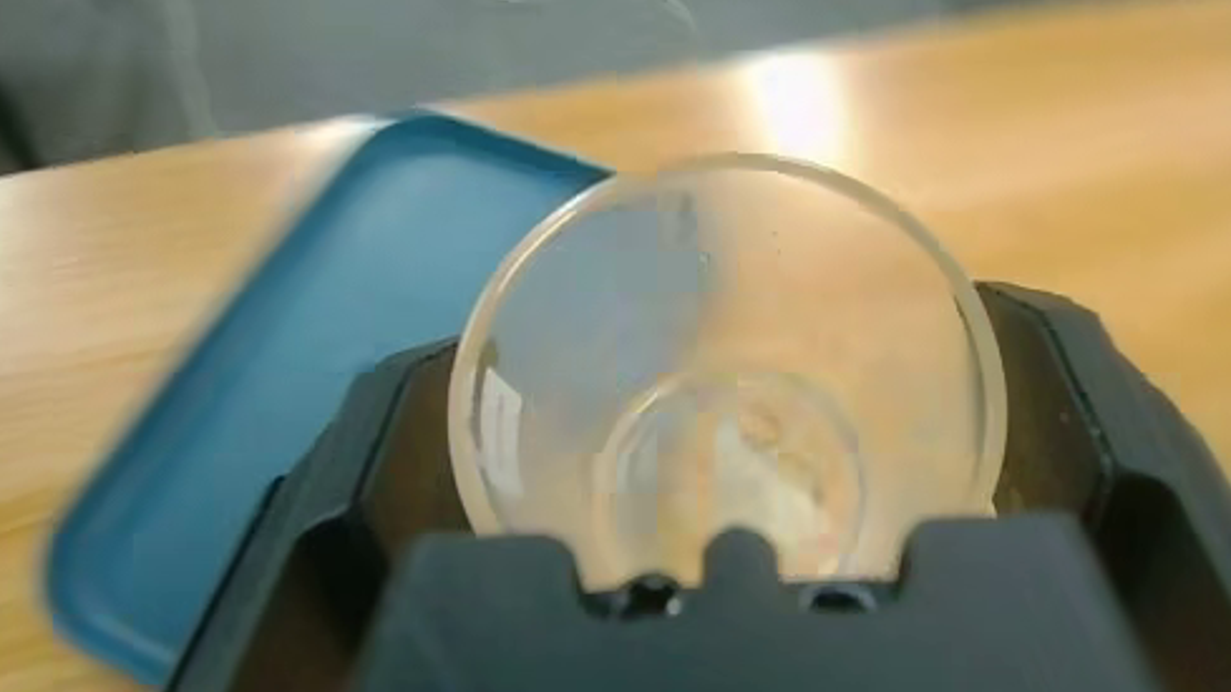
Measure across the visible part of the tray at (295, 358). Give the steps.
Actual size ≈ 24.0 cm
Opposite edges: (68, 634), (501, 137)
Size in the image = √((501 − 68)² + (634 − 137)²) = 659 px
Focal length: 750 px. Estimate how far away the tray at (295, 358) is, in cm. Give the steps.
Depth = focal length × actual size / size in the image = 750 × 24.0 / 659 = 27.3 cm
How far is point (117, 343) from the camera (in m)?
0.288
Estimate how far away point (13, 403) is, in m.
0.276
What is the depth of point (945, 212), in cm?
33.6
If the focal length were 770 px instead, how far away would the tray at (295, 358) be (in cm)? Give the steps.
Depth = focal length × actual size / size in the image = 770 × 24.0 / 659 = 28.0 cm
